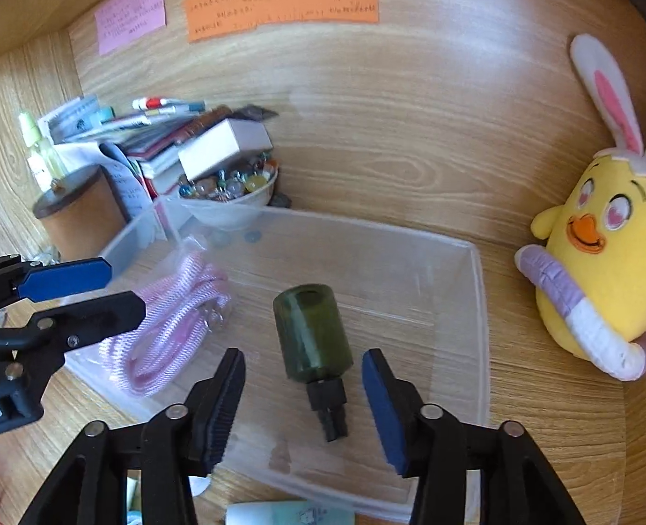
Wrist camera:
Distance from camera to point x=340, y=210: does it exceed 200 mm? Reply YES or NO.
YES.
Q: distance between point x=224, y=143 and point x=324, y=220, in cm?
Roughly 13.2 cm.
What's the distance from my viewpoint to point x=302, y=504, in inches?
Roughly 4.6 in.
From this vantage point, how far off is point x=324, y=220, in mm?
Roughly 195 mm.
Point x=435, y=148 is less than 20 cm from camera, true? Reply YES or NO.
NO.
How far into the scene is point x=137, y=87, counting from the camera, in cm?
Roughly 28.8 cm.
